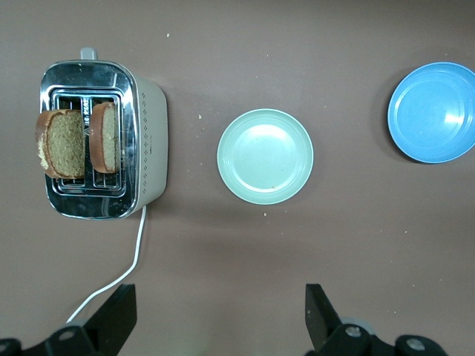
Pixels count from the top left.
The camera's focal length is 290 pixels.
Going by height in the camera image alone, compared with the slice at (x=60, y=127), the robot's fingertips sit lower.
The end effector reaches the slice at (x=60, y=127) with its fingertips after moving 255 millimetres to the left, 118 millimetres up and 267 millimetres forward.
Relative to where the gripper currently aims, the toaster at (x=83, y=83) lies 225 millimetres to the left and 185 millimetres up.
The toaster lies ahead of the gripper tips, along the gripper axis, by 282 millimetres.
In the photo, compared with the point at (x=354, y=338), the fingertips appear higher.
